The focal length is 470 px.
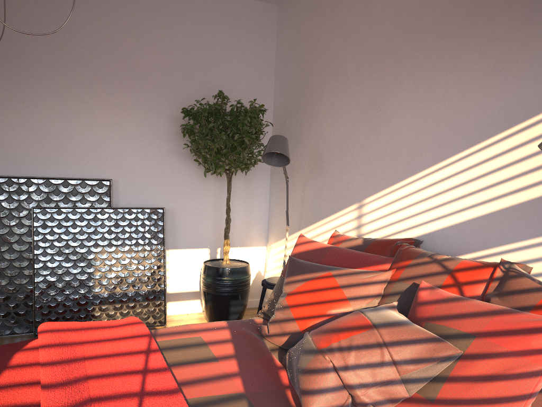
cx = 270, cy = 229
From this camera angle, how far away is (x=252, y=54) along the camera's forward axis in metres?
4.37

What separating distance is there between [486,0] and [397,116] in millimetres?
792

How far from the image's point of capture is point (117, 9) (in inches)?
151

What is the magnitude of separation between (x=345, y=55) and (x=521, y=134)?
163 centimetres

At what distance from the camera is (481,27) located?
235cm

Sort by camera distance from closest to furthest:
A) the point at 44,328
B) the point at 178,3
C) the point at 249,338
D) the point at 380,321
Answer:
the point at 380,321
the point at 44,328
the point at 249,338
the point at 178,3

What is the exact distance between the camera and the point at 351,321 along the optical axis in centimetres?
187

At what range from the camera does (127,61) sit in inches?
154

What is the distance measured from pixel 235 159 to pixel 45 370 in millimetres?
2542

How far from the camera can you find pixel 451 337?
170 cm

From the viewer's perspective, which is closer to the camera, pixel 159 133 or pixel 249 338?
pixel 249 338

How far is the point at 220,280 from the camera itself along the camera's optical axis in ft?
12.9

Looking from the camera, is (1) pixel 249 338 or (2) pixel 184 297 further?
(2) pixel 184 297

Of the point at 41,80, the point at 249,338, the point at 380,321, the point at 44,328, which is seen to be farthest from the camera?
the point at 41,80

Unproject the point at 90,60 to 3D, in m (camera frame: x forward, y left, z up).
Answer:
(3.79, 1.46, 1.36)

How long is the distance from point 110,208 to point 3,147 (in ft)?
2.98

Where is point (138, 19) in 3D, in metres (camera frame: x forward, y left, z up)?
(3.90, 1.10, 1.75)

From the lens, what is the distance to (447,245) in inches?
101

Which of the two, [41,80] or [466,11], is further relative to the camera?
[41,80]

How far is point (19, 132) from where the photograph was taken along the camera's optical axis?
3645 millimetres

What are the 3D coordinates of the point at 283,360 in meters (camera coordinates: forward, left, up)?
(2.15, -0.06, -0.60)

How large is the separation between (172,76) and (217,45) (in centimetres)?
51

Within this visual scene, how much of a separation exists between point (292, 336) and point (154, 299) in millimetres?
2061
